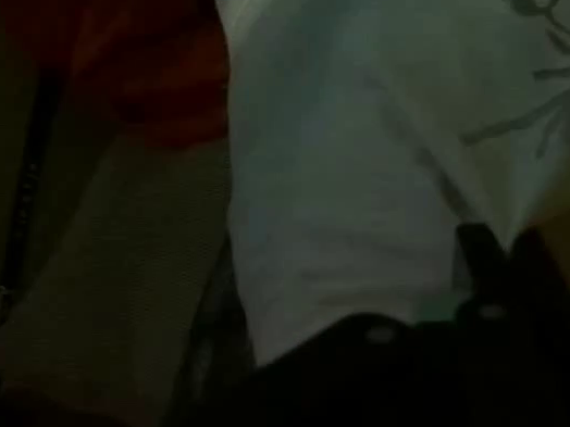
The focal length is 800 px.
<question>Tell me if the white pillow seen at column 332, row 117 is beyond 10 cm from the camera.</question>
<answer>Yes.</answer>
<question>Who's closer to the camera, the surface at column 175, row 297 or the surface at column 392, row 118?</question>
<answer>surface at column 392, row 118</answer>
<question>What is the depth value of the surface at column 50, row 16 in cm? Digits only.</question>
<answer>123.6</answer>
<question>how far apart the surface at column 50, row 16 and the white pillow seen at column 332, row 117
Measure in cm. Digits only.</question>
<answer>114.2</answer>
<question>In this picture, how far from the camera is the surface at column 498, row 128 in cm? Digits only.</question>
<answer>17.4</answer>
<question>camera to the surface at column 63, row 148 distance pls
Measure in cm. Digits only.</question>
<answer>141.9</answer>
